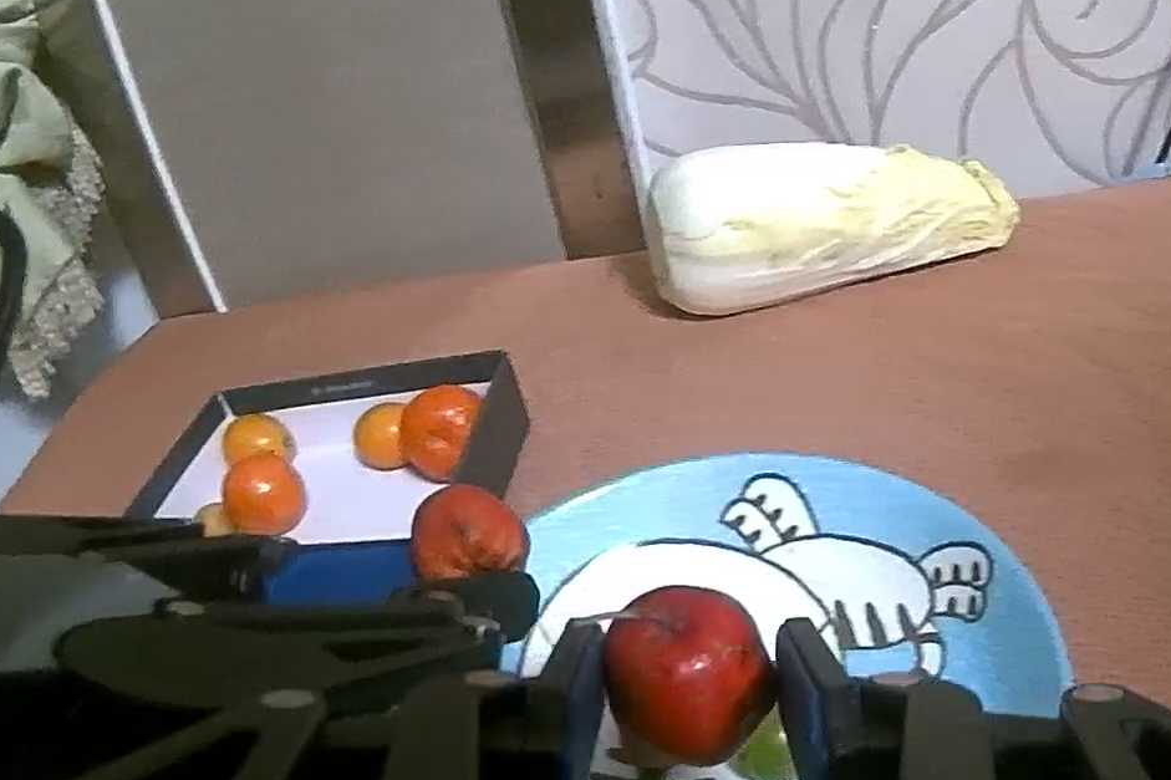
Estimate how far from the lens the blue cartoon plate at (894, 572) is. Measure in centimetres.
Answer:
about 30.3 cm
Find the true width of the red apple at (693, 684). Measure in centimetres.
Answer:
about 2.7 cm
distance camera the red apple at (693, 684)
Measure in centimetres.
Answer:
about 12.7 cm
